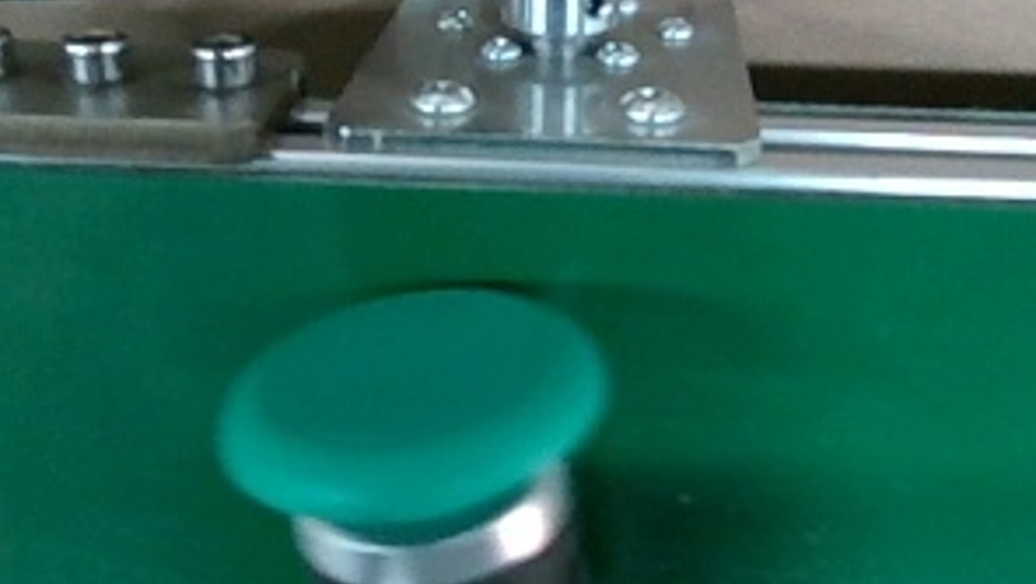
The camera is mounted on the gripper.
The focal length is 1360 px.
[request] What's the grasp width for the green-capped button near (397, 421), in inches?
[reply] Approximately 1.1 in.
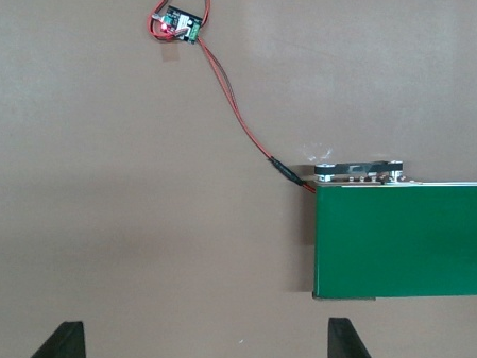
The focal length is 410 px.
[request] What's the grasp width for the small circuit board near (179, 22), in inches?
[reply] Approximately 1.4 in.
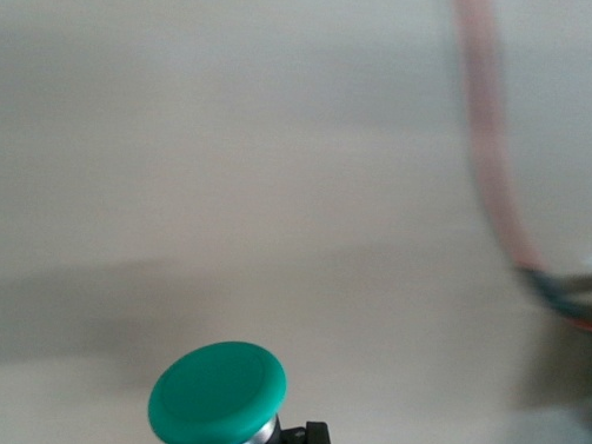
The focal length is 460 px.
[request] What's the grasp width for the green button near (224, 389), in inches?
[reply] Approximately 1.6 in.
